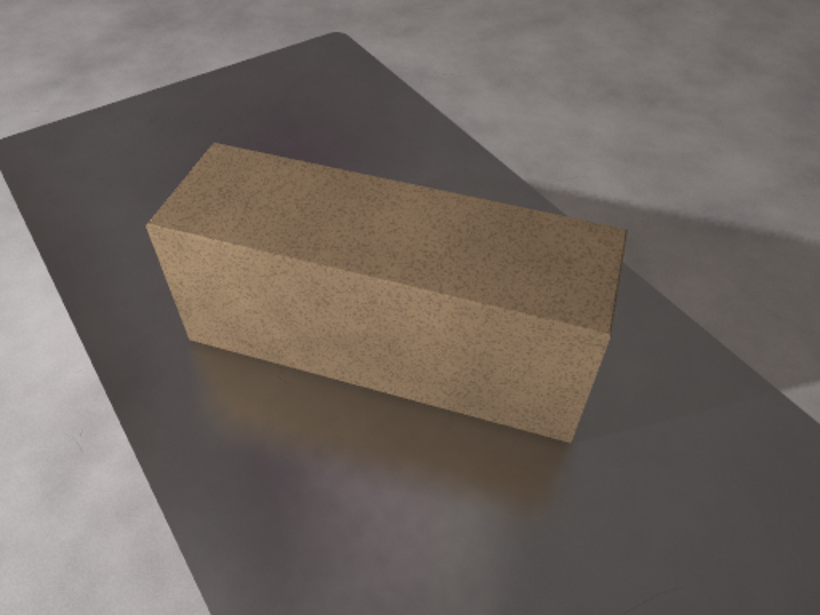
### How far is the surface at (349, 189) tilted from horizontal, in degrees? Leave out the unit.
0

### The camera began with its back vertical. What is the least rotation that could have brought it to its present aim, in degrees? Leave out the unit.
50

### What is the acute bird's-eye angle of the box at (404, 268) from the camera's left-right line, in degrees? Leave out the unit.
17

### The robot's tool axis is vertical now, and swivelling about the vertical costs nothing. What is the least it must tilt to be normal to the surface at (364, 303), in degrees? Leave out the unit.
90

